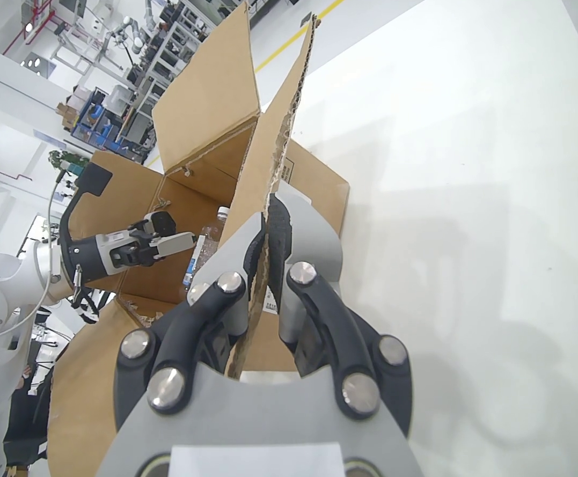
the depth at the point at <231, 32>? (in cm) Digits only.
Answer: 25.6
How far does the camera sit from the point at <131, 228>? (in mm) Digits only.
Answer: 334
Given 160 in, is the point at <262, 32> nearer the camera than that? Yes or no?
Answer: yes
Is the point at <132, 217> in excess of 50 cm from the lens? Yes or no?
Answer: no
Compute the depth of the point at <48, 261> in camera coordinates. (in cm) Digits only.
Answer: 26.6
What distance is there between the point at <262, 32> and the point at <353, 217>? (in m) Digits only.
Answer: 3.192
